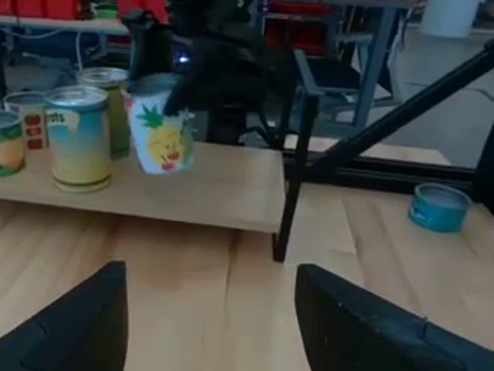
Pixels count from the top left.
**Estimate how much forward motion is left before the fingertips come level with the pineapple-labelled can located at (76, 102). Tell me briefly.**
Around 0.379 meters forward.

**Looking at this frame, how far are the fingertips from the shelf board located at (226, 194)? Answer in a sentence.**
It's 0.415 meters.

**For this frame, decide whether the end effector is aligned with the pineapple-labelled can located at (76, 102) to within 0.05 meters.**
No

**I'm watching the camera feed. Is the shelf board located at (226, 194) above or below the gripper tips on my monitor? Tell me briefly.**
In the picture, the shelf board located at (226, 194) is above the gripper tips.

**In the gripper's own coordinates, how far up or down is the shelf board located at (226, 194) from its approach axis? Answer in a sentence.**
Go 0.107 meters down.

